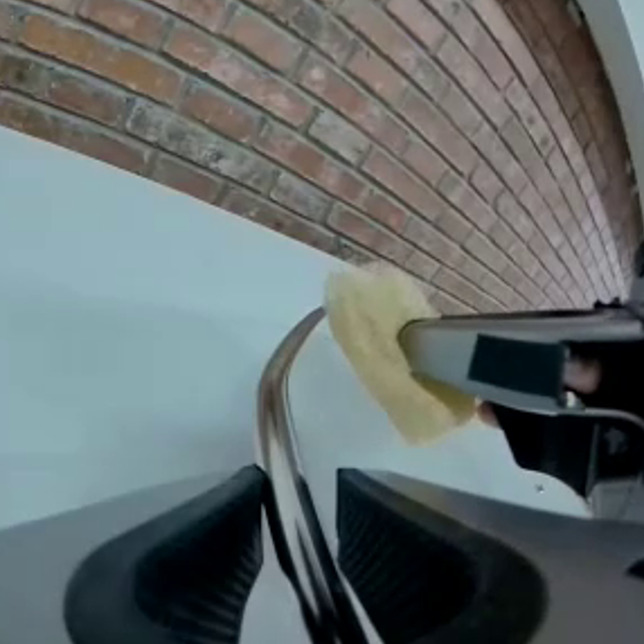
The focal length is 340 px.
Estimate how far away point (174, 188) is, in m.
0.51
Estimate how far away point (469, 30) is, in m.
0.46
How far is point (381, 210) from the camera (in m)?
0.66
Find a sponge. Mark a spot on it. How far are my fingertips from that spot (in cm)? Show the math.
Where the fingertips would meet: at (318, 461), depth ≈ 11.0 cm
Sponge: at (370, 302), depth ≈ 18.0 cm
Ahead = object depth - fingertip depth = 18.0 - 11.0 = 7.0 cm
Right of the fingertips ≈ 3.2 cm
Down from the fingertips ≈ -5.4 cm
Total distance = sqrt(ahead^2 + right^2 + down^2) = sqrt(7.0^2 + 3.2^2 + (-5.4)^2) = 9.4 cm
